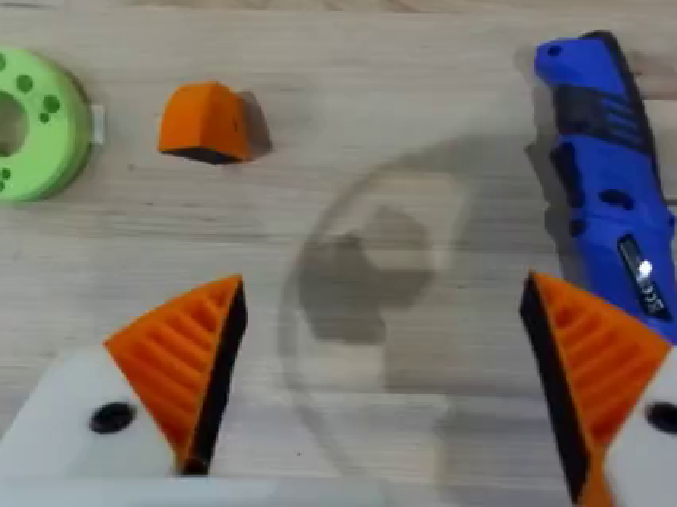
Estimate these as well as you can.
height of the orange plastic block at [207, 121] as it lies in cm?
8.8
